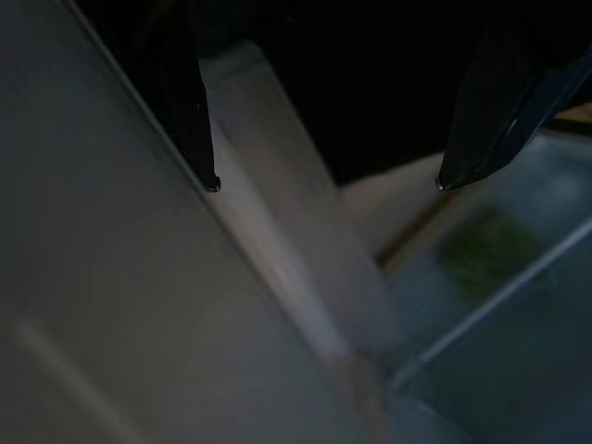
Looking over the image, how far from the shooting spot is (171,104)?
7.7 cm

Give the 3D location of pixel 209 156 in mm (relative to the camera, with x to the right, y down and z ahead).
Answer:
(-24, -18, 103)

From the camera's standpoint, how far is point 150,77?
68mm

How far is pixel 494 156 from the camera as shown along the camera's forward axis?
8.1 centimetres

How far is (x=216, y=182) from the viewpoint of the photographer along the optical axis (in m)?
0.111

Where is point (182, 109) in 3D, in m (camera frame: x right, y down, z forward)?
(-0.025, -0.025, 0.081)

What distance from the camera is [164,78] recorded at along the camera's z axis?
71 mm

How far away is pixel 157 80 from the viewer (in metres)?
0.070

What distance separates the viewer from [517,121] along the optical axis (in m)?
0.072

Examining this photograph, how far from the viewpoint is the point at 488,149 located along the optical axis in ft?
0.265

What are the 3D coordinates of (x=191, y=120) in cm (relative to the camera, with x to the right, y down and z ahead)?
(-2.5, -2.4, 8.6)

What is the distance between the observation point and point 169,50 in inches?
2.61
